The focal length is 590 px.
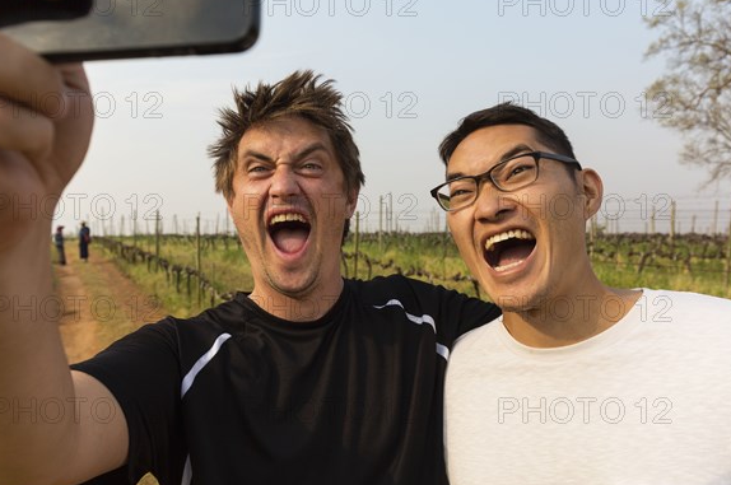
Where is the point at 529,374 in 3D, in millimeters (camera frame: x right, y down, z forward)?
(539, 436, 1933)

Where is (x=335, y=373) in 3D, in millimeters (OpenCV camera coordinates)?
(-104, 458, 2050)

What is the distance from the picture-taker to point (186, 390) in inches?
75.2

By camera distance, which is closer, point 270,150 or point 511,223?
point 511,223

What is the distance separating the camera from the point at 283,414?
1932 mm

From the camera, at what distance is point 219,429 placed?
188 cm

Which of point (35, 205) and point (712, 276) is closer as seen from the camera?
point (35, 205)

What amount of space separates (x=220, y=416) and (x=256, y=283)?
0.74m

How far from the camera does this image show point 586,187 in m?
2.37

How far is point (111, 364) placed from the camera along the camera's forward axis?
180 centimetres

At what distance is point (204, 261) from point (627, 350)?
81.1 feet

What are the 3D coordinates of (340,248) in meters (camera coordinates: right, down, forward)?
(-0.12, 0.03, 2.81)

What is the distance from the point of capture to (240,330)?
218 cm

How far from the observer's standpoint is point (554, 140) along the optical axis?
7.45 feet

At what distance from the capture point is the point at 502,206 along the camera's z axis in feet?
7.06

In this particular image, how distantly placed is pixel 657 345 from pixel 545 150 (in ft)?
2.65

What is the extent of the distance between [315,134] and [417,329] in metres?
0.97

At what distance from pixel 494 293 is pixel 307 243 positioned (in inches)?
33.8

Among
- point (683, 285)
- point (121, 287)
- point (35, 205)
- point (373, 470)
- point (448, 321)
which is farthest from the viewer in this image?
point (121, 287)

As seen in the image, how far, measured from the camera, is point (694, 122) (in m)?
22.0

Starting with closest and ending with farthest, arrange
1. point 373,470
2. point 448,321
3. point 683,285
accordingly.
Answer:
point 373,470 → point 448,321 → point 683,285

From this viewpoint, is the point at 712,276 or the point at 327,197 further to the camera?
the point at 712,276

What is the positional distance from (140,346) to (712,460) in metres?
1.75
